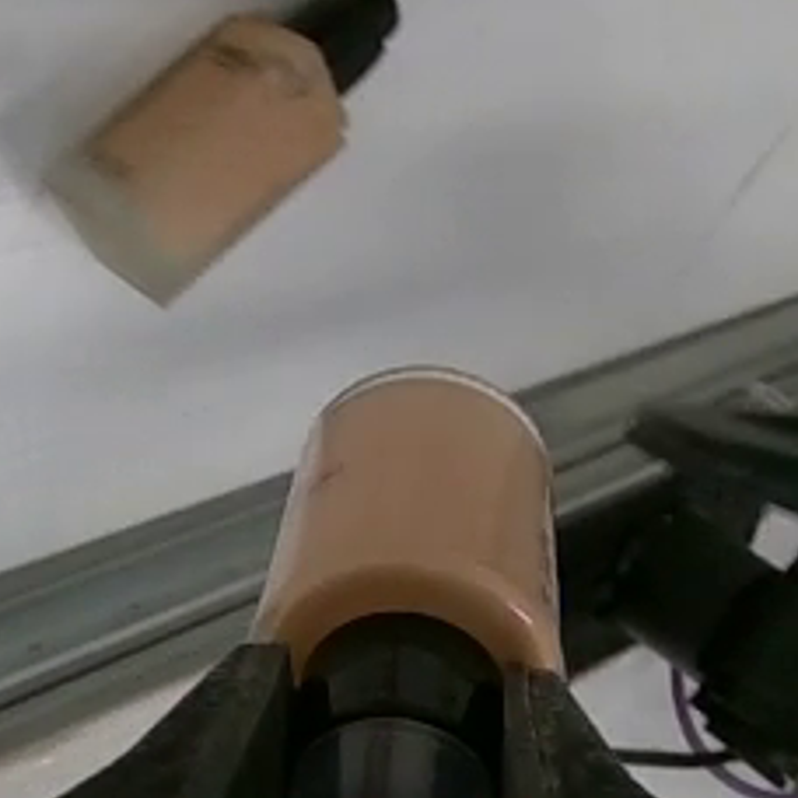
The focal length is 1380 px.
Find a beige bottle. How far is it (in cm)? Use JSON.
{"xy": [243, 120], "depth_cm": 32.6}
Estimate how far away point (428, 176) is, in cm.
42.1
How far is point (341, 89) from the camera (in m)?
0.35
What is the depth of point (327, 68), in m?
0.34
